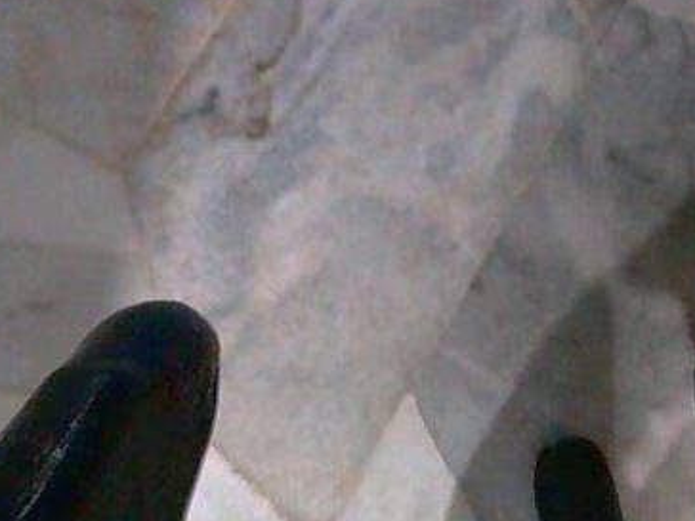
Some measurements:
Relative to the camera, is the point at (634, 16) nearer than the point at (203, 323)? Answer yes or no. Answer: no
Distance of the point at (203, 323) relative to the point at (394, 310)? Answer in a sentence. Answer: It's about 55.5 cm.
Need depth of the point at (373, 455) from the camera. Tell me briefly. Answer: Depth: 63.3 cm.
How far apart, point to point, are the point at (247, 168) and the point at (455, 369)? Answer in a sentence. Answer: The distance is about 24.5 cm.
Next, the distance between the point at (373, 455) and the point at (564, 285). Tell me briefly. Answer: Estimated: 21.8 cm.
